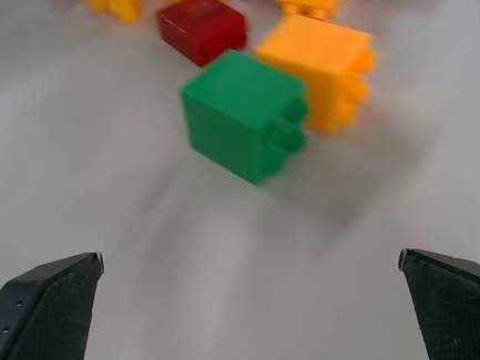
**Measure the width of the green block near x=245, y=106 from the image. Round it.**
5 cm.

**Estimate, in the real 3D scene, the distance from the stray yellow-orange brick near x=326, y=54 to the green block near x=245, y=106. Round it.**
4 cm.

